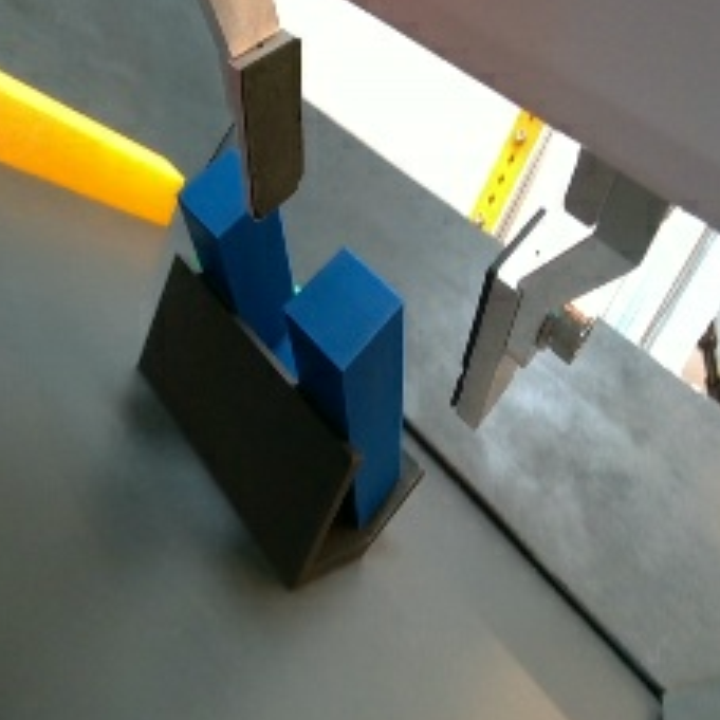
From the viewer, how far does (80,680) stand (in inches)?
4.59

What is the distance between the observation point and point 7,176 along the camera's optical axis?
1.034 ft

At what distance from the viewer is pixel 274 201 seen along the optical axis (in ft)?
0.530

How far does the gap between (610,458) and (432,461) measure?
0.459 ft

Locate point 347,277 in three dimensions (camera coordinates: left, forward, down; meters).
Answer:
(0.005, 0.175, -0.022)

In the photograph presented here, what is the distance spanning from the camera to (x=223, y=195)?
19.9 centimetres

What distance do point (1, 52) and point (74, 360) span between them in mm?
301

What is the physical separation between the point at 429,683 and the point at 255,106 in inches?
6.77

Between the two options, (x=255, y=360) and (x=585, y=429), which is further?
(x=585, y=429)

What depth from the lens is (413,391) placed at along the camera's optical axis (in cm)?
43.5

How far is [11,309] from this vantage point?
211 millimetres

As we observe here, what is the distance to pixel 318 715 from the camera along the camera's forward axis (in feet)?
0.502

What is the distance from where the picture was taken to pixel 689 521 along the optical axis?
376 mm

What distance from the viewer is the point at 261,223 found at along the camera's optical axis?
0.203 metres

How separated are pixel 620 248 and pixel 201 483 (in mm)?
169

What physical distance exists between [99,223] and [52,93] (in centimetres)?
14.6

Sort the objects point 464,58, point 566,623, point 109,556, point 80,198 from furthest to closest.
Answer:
point 80,198 → point 566,623 → point 109,556 → point 464,58

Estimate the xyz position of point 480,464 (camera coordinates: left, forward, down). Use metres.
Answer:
(-0.096, 0.400, 0.063)

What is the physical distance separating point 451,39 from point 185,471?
0.172 metres

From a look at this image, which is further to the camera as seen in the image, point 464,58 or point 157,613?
point 157,613

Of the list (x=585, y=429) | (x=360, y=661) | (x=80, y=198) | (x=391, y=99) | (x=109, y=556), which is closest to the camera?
(x=109, y=556)

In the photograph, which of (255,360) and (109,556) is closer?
(109,556)

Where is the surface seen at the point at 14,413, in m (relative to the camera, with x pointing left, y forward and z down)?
(0.122, 0.167, 0.014)
